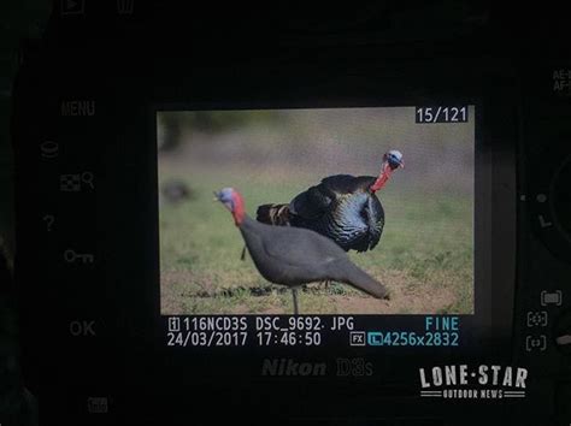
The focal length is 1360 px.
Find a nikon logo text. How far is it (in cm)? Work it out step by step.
Location: (292, 367)
Opposite edges: (262, 366), (325, 368)
Size in pixels = sqrt((325 - 262)^2 + (368 - 366)^2) = 63 px
Physical size ≈ 1.2 cm
Distance from the camera = focal length * physical size / size in pixels = 1360 * 1.2 / 63 = 25.9 cm
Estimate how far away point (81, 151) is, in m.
0.258
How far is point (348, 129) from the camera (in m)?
0.254
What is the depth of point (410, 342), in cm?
25.8
